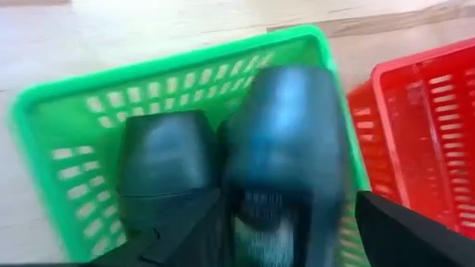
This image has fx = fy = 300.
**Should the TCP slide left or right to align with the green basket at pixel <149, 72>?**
left

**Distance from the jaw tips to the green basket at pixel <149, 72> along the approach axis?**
0.8 cm

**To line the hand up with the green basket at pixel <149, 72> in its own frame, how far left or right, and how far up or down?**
left by 4.8 cm, up by 4.5 cm

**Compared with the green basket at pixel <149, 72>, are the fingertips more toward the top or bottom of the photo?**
bottom

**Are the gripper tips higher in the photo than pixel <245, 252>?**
yes

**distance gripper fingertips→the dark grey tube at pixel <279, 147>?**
2.4 cm

